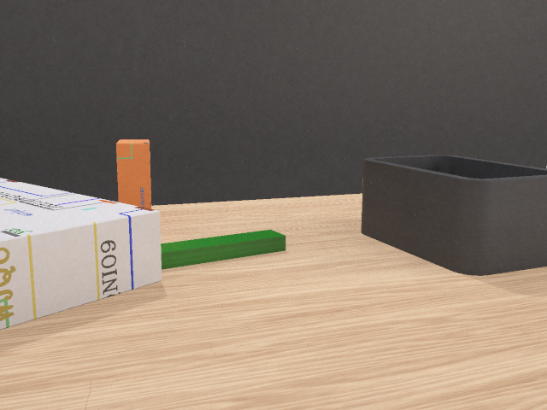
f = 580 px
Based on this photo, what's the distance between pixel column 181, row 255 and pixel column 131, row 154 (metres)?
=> 0.165
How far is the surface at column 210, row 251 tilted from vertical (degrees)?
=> 0
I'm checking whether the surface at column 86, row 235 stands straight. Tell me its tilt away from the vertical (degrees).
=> 0
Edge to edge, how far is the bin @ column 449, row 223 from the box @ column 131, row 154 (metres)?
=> 0.198
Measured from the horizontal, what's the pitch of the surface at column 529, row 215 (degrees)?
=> 90
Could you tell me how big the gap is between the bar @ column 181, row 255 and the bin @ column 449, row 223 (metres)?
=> 0.086
